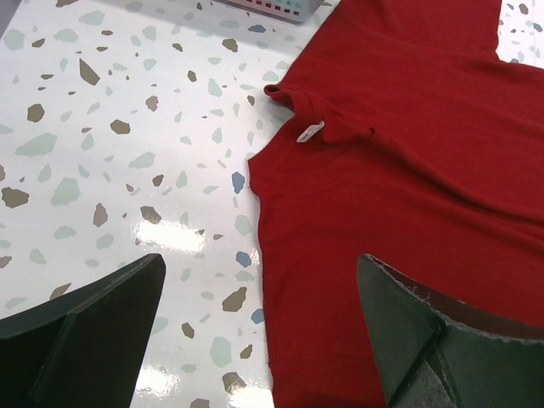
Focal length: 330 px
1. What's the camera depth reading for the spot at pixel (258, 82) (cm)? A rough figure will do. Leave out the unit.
35
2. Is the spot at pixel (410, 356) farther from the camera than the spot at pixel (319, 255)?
No.
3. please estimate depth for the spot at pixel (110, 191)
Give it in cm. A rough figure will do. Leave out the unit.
30
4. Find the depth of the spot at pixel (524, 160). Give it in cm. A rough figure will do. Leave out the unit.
37
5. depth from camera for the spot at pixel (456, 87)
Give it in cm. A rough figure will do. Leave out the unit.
39
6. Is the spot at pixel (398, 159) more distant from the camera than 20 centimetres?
Yes.
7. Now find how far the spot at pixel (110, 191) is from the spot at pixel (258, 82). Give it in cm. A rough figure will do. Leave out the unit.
18
